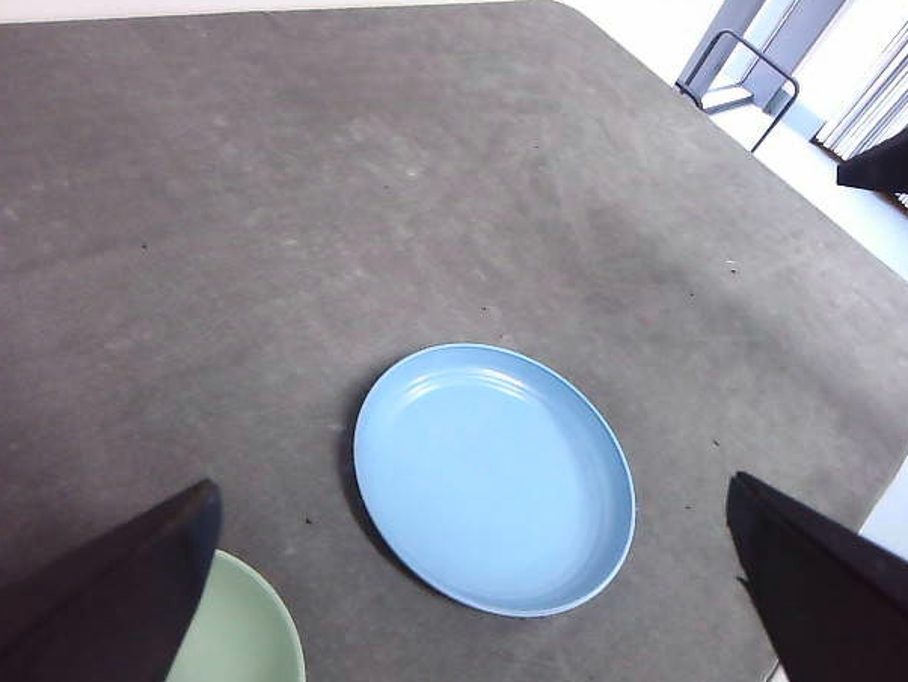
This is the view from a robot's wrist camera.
Prompt: How far ahead, along the approach direction, is the green bowl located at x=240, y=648 from the gripper fingers?
Response: 0.163 meters.

Prompt: how far do I still have to push forward to be even with the blue plate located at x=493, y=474
Response: 0.304 meters more.

Prompt: can u tell if the blue plate is left or right of gripper
Response: I'd say right.

